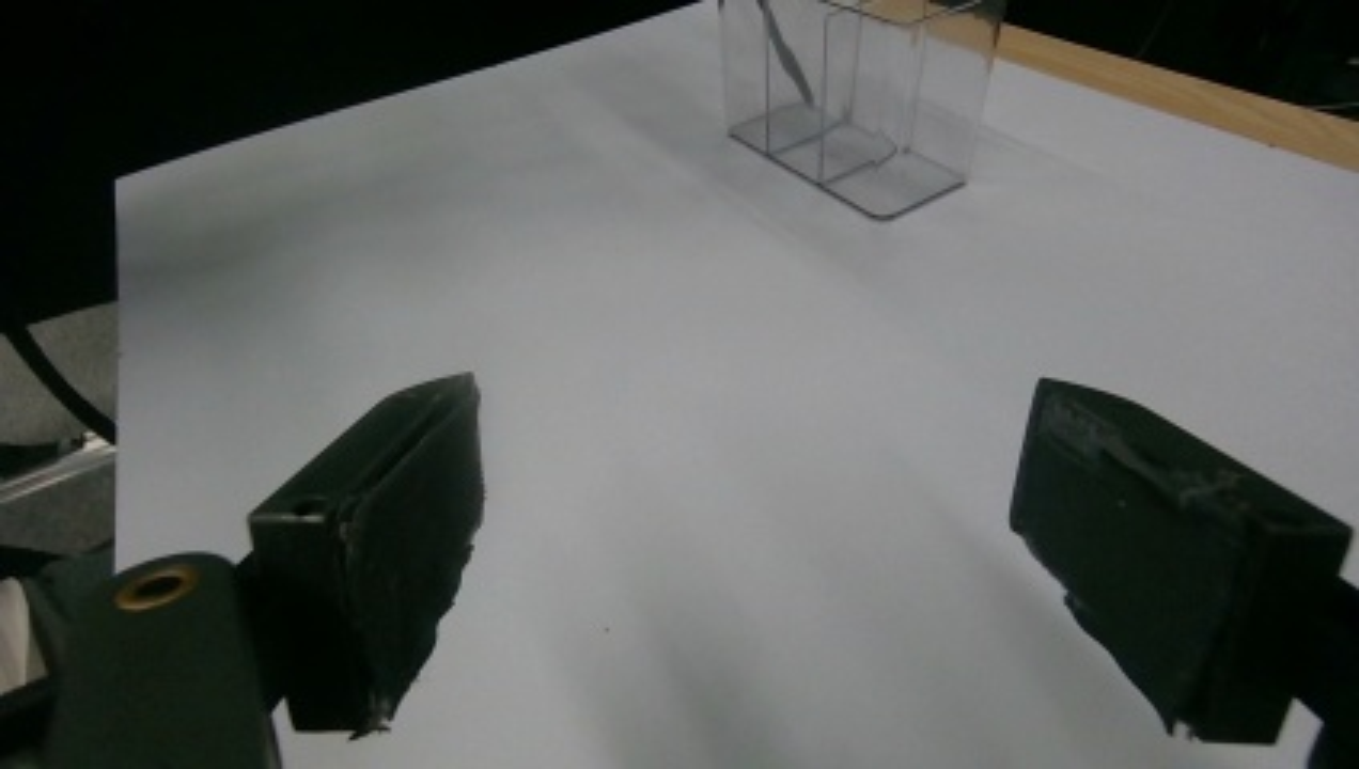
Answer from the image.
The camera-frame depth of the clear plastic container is 284 millimetres.
